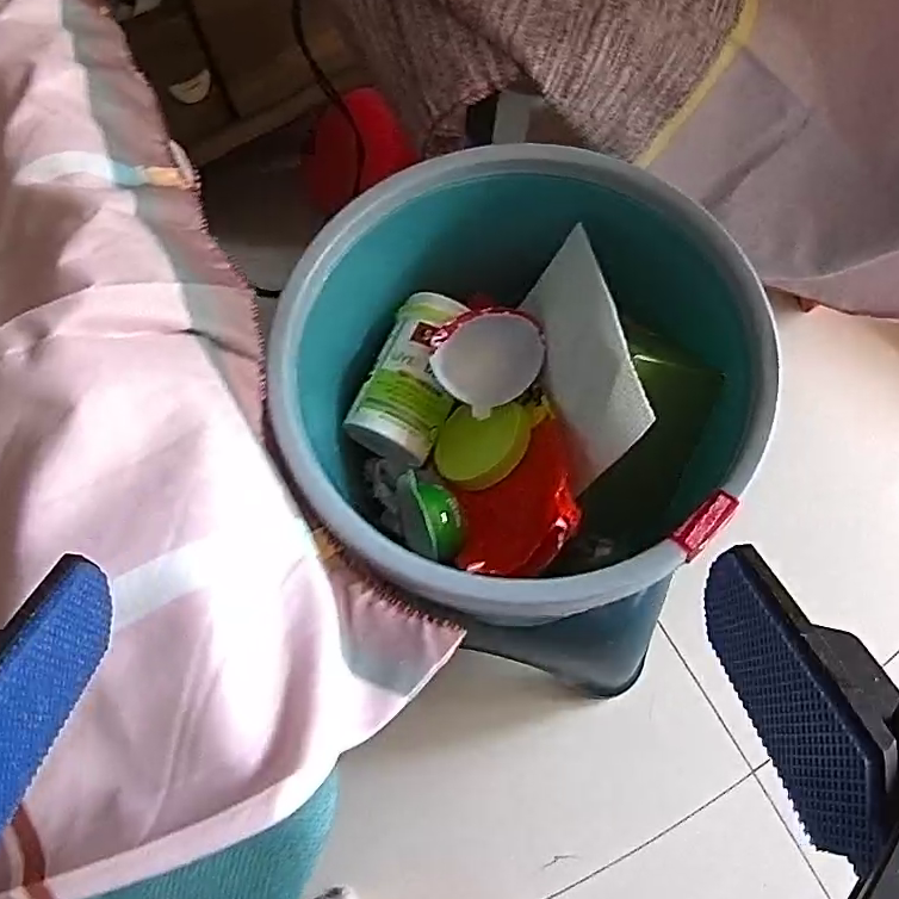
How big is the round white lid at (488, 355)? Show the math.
Real span ≈ 5.2 cm
Opposite edges: (456, 323), (524, 391)
Apparent span = sqrt((524 - 456)^2 + (391 - 323)^2) = 96 px
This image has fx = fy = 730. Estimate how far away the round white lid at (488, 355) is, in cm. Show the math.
Distance from the camera = focal length * real span / apparent span = 730 * 5.2 / 96 = 39.5 cm
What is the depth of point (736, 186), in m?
0.470
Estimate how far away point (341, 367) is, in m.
0.410
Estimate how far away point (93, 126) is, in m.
0.323
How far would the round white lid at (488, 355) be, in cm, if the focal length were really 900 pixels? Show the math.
Distance from the camera = focal length * real span / apparent span = 900 * 5.2 / 96 = 48.8 cm
